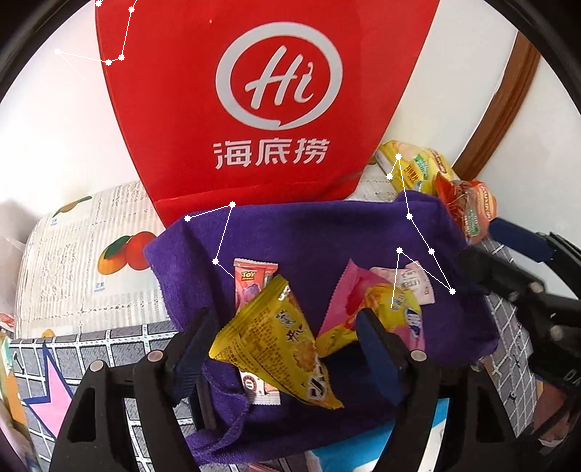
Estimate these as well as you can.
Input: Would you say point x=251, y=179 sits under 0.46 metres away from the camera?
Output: yes
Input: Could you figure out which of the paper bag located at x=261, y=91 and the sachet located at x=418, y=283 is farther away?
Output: the sachet
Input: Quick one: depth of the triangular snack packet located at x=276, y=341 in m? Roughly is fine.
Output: 0.12 metres
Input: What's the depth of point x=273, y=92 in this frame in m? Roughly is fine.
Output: 0.12 metres
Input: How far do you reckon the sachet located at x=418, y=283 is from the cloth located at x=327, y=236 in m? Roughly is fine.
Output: 0.11 metres
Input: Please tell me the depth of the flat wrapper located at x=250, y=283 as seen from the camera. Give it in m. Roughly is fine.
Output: 0.18 metres
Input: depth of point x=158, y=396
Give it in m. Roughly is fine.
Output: 0.05 metres
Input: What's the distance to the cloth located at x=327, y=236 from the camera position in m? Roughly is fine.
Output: 0.23 metres
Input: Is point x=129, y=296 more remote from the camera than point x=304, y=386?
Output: yes
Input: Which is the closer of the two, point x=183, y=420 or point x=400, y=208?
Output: point x=183, y=420
